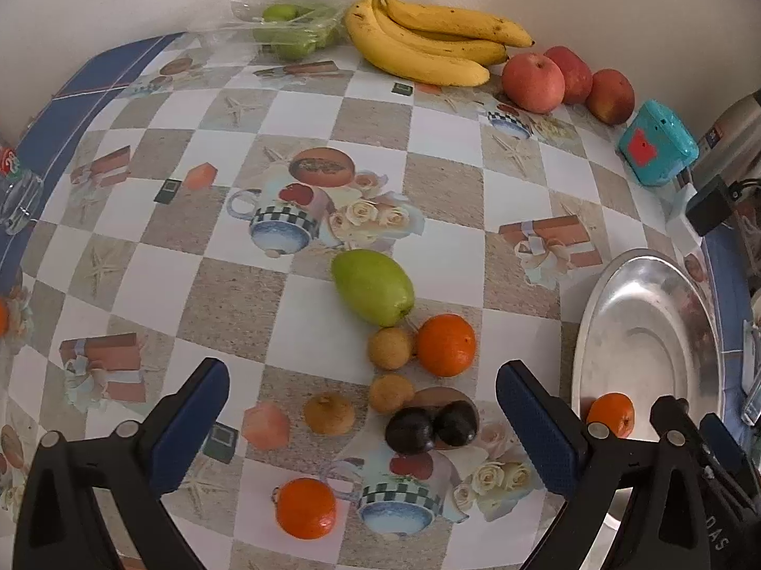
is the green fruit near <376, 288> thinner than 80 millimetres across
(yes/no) yes
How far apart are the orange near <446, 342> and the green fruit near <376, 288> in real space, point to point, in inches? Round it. Estimated: 2 inches.
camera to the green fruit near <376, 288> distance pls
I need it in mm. About 174 millimetres from the camera.
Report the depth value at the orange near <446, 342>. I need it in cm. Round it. I'd estimate 17 centimetres.
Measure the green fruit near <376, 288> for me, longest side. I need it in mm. I'd guess 51 millimetres.
